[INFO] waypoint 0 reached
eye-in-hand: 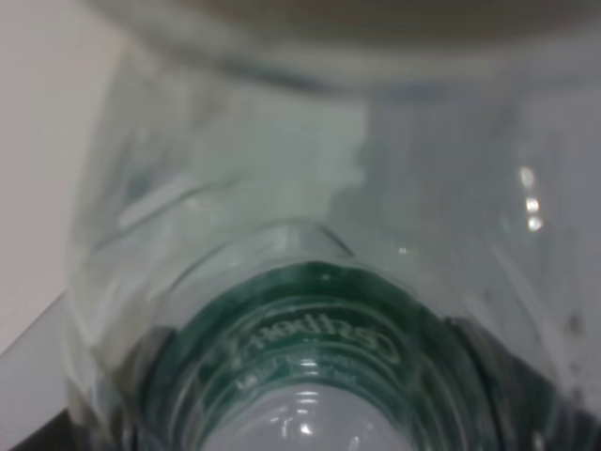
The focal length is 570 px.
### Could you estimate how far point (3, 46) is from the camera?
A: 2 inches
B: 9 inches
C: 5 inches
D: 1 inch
B

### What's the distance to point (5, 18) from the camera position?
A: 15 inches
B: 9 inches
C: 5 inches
B

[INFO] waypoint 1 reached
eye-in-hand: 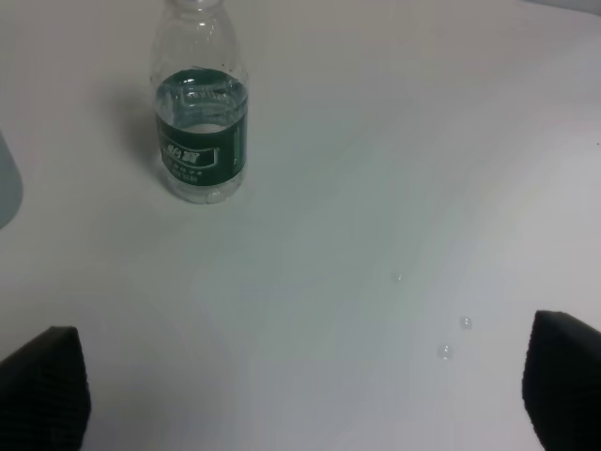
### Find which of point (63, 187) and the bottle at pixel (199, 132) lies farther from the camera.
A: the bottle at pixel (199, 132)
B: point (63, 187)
B

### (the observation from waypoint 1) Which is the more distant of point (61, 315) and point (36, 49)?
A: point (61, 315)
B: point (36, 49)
B

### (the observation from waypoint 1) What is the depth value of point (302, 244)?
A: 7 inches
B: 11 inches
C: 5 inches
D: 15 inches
D

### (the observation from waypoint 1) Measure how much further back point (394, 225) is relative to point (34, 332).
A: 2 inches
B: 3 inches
B

